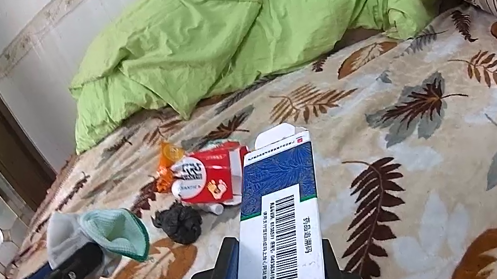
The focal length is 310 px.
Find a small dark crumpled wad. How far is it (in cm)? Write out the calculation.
Location: (178, 223)
Opposite edges: (170, 239), (186, 205)
Apparent size = √((186 - 170)² + (239 - 205)²) = 38 px
Physical size ≈ 4.6 cm
Depth = focal length · physical size / apparent size = 310 · 4.6 / 38 = 37.5 cm
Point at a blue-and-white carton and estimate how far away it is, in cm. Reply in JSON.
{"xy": [281, 246], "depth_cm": 10.6}
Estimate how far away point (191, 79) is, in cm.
68.3
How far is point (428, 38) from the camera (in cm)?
54.5
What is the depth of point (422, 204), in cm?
26.7
